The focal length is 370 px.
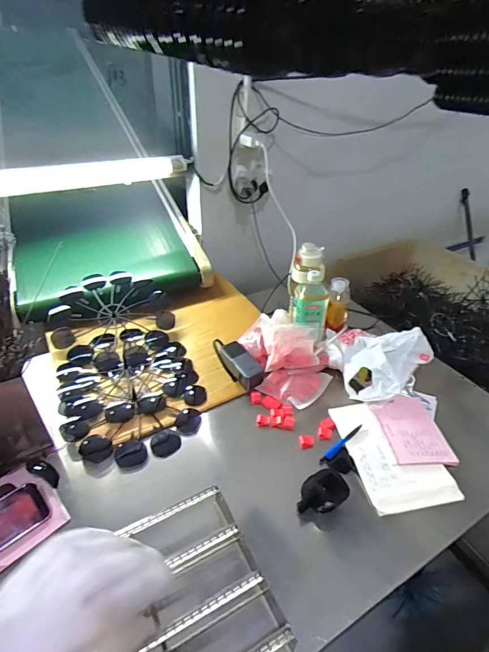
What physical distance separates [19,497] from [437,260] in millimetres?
1806

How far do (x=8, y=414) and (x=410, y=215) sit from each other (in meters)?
1.877

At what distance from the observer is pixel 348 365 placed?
88.6cm

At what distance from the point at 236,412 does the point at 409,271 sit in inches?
48.58

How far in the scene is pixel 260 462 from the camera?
102.8 centimetres

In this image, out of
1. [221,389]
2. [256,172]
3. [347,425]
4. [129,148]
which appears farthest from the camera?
[129,148]

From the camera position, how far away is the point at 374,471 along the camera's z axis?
2.380 feet

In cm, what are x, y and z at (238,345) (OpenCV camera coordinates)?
(-1.5, 5.1, 95.9)

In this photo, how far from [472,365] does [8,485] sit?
125.5 cm

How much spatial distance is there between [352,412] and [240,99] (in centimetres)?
93.0

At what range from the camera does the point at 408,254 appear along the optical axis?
1771 mm

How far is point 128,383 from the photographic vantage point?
0.904 metres

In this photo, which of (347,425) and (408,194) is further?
(408,194)

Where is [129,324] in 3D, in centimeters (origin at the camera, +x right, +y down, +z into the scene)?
(-32.0, -0.4, 103.3)

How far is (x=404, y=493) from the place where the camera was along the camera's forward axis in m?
0.694

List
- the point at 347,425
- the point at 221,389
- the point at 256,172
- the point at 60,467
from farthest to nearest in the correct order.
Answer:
the point at 256,172
the point at 221,389
the point at 347,425
the point at 60,467

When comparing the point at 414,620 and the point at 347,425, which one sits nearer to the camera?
the point at 347,425

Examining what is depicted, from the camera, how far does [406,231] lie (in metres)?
1.907

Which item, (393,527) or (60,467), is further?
(393,527)

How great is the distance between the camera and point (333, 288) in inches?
37.85

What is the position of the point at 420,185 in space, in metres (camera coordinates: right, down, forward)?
(0.845, -0.676, 1.782)

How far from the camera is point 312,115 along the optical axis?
48.47 inches

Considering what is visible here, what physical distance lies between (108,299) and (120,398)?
0.302 metres
